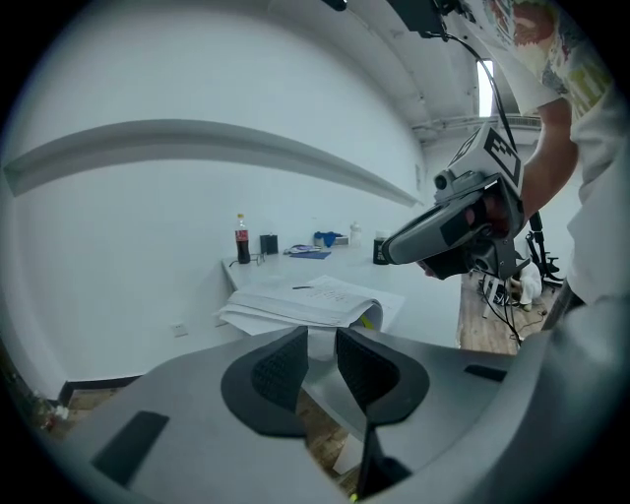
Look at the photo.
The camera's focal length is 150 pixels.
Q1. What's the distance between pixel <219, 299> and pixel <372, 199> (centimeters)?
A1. 185.8 centimeters

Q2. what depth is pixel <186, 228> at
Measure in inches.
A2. 25.4 inches

